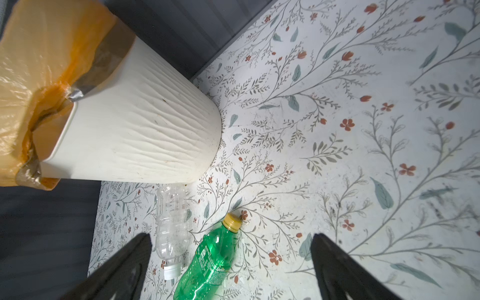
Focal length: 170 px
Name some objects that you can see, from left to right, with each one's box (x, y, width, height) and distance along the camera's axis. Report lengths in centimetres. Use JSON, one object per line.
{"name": "white trash bin", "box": [40, 37, 182, 147], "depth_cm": 24.2}
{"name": "clear plastic bottle", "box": [155, 185, 35, 95], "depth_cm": 32.1}
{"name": "green plastic bottle", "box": [174, 213, 68, 87], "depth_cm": 26.0}

